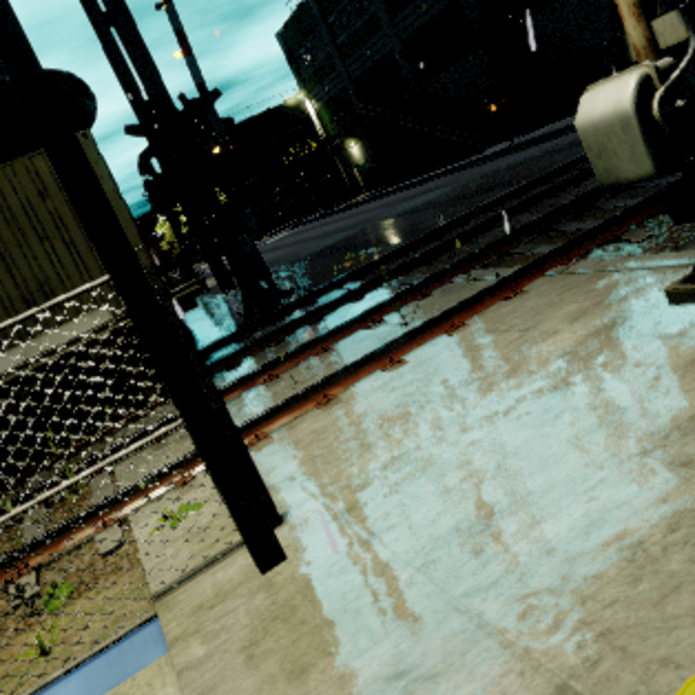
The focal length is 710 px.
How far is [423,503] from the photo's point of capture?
429 cm

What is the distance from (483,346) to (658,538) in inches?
140

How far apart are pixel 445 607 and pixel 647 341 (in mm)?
2702

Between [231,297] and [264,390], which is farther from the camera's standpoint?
[231,297]

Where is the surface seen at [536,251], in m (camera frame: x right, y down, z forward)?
(2.55, -1.35, 9.62)

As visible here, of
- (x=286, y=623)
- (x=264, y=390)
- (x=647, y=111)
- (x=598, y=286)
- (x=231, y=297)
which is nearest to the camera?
(x=286, y=623)

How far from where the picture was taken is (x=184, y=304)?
34.9 feet

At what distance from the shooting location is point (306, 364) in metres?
9.03

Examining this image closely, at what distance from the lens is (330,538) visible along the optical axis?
8.40 ft

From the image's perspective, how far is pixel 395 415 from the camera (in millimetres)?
5904

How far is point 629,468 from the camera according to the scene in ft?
12.2

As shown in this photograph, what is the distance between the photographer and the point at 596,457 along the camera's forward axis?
394 cm

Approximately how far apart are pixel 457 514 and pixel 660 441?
1135mm

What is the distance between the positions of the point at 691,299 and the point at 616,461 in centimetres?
212

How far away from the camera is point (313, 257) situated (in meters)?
26.1

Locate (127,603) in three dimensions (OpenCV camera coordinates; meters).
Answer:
(-1.58, 1.79, 5.16)

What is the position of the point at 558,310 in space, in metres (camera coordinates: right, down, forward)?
(1.93, -0.37, 6.58)

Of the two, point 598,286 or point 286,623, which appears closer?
point 286,623

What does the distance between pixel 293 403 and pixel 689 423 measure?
12.9 ft

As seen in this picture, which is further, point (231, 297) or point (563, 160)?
point (231, 297)

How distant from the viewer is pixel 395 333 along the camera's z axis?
27.9ft

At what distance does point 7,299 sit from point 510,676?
906 centimetres

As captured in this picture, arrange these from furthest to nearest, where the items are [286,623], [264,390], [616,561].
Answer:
1. [264,390]
2. [286,623]
3. [616,561]
